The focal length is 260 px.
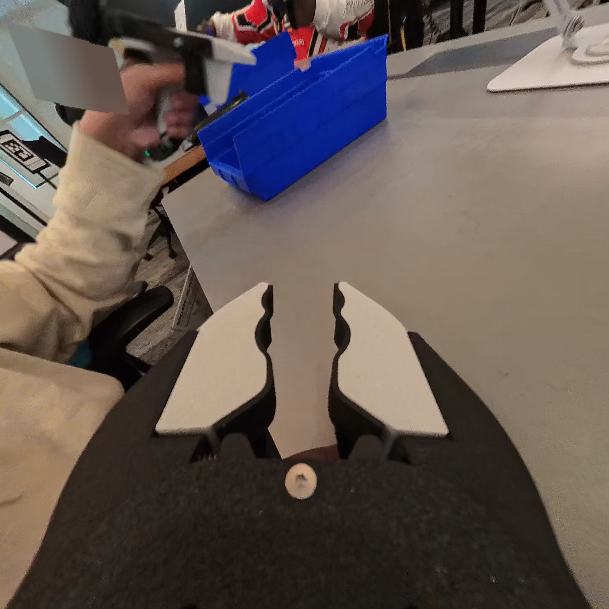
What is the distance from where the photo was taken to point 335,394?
71 millimetres

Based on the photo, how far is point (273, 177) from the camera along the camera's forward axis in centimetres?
39.4

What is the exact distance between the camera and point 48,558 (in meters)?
0.043

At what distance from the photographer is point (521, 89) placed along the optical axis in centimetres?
33.6

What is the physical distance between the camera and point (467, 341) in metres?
0.165

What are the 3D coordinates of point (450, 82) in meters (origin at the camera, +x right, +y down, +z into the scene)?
(0.252, -0.384, 0.441)

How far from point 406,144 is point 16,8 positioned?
18.041 ft

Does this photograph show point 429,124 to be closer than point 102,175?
No

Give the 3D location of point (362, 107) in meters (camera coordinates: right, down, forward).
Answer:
(0.093, -0.317, 0.412)

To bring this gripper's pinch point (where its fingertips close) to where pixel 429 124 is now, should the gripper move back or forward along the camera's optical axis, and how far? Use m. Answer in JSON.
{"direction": "forward", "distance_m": 0.230}

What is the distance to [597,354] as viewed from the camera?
5.35 inches

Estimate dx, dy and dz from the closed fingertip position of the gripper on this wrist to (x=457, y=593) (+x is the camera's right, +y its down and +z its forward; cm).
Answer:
(2.3, 5.2, -10.6)

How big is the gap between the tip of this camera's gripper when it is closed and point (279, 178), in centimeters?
32.1

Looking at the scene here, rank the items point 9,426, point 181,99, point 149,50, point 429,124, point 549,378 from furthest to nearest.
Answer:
1. point 429,124
2. point 181,99
3. point 149,50
4. point 9,426
5. point 549,378

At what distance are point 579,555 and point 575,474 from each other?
29mm

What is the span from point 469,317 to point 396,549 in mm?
168

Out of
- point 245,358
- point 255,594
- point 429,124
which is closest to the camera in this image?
point 255,594

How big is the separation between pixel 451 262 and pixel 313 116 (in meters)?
0.311

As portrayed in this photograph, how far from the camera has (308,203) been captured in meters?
0.361

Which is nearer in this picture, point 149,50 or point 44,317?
point 149,50

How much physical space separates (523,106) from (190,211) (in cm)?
55.2

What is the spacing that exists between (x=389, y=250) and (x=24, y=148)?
3238mm

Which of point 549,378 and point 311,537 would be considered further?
point 549,378

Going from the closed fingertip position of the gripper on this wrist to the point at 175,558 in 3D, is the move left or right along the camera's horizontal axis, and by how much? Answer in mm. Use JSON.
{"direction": "left", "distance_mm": 20}

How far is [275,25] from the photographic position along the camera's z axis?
0.890 meters

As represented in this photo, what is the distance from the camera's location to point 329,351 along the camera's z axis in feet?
0.652

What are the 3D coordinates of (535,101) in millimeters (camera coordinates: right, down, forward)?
(277, -244, 307)
